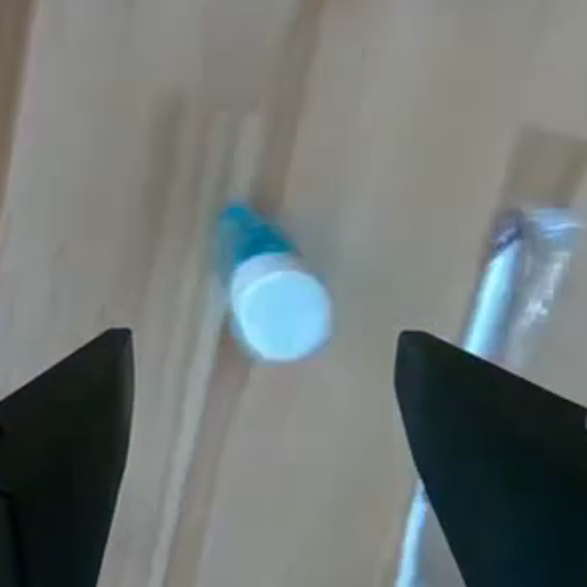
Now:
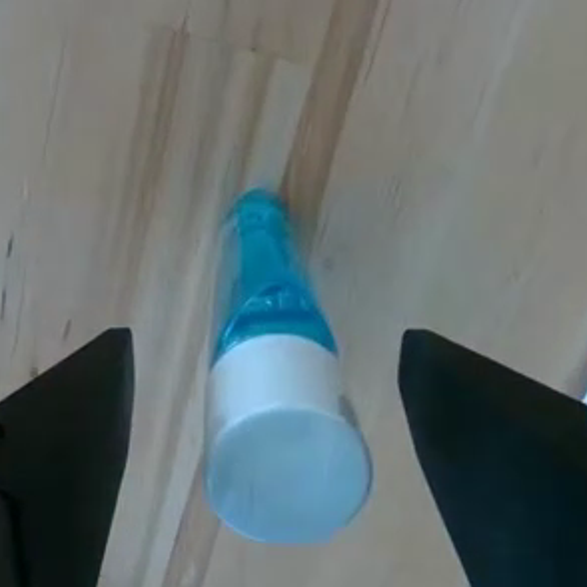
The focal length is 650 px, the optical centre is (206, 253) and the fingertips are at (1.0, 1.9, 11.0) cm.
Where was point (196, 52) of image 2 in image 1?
[189, 112]
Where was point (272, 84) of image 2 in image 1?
[241, 131]
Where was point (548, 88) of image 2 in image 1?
[416, 128]
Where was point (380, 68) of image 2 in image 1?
[311, 117]
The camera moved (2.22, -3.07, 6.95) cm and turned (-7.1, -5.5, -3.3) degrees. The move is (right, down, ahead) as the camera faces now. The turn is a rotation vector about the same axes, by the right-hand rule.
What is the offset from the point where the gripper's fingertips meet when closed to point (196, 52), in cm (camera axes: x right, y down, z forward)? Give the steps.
Match in image 1: (189, 112)
Lens distortion: small
With the camera's turn undone = (189, 112) rotated by (7.1, 5.5, 3.3) degrees = (263, 25)
Parallax in x = 263 - 196 = 67 px
Pixels from centre = 263 - 206 = 57 px
Depth = (focal length · move right - pixels from centre · move ahead) / parallax = (650 · 2.22 - 57 · 6.95) / 67 = (1443 - 396.15) / 67 = 1046.85 / 67 = 15.6 cm
Right of the camera = (x - centre x) · depth / focal length = (196 - 206) · 15.6 / 650 = -0.2 cm
Down from the camera = (y - centre y) · depth / focal length = (52 - 253) · 15.6 / 650 = -4.8 cm
From the fingertips = (right, down, depth) - fingertips = (-0.2, -4.8, 15.6) - (1.0, 1.9, 11.0) = (-1.2, -6.7, 4.6) cm
Between the fingers? no
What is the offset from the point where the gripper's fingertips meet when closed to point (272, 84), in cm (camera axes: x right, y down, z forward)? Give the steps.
Match in image 1: (241, 131)
Lens distortion: small
With the camera's turn undone = (241, 131) rotated by (7.1, 5.5, 3.3) degrees = (316, 48)
Parallax in x = 316 - 272 = 44 px
Pixels from centre = 316 - 206 = 110 px
Depth = (focal length · move right - pixels from centre · move ahead) / parallax = (650 · 2.22 - 110 · 6.95) / 44 = (1443 - 764.5) / 44 = 678.5 / 44 = 15.4 cm
Right of the camera = (x - centre x) · depth / focal length = (272 - 206) · 15.4 / 650 = 1.6 cm
Down from the camera = (y - centre y) · depth / focal length = (84 - 253) · 15.4 / 650 = -4.0 cm
From the fingertips = (right, down, depth) - fingertips = (1.6, -4.0, 15.4) - (1.0, 1.9, 11.0) = (0.6, -5.9, 4.4) cm
Between the fingers? no
